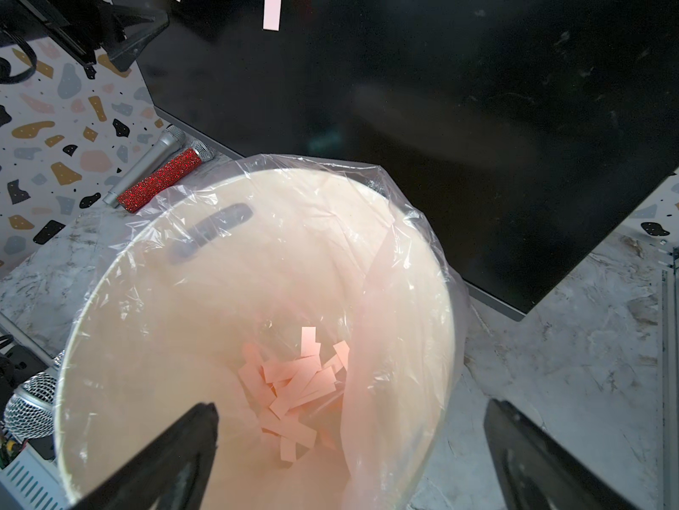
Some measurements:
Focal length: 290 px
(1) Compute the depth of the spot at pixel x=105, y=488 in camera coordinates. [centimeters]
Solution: Approx. 6.3cm
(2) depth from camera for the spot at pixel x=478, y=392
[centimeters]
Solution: Approx. 43.0cm
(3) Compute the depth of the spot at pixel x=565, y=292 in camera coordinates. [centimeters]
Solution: Approx. 49.7cm
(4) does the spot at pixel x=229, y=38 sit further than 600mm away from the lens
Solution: No
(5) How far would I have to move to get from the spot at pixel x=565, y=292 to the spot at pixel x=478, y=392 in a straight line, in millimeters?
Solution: Approx. 249mm
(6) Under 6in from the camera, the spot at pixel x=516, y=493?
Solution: Yes
